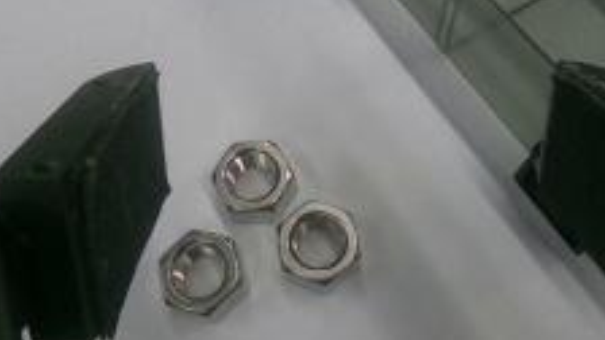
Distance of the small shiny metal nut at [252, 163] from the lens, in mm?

About 172 millimetres from the camera.

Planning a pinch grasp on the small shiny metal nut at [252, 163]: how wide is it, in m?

About 0.023 metres.

